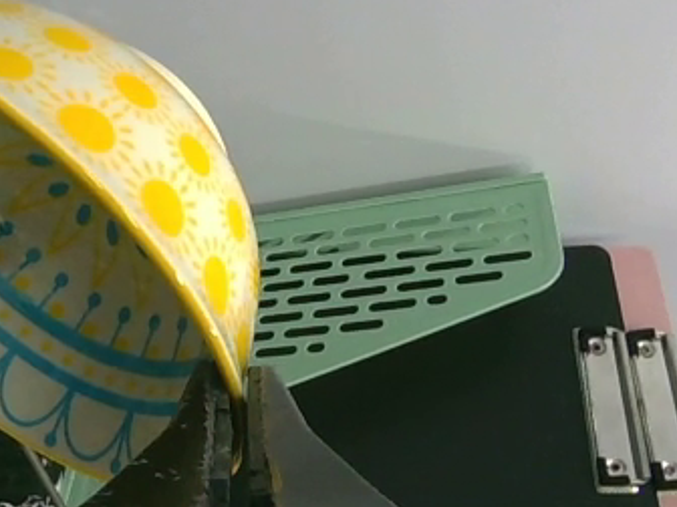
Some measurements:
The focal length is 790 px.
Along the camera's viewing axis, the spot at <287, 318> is 46.0 centimetres out.
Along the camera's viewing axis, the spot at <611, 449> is 45.4 centimetres out.
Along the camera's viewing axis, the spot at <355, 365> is 47.5 centimetres out.
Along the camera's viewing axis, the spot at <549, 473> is 45.0 centimetres out.
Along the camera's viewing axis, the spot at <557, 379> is 47.7 centimetres out.
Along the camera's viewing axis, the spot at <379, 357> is 47.9 centimetres out.
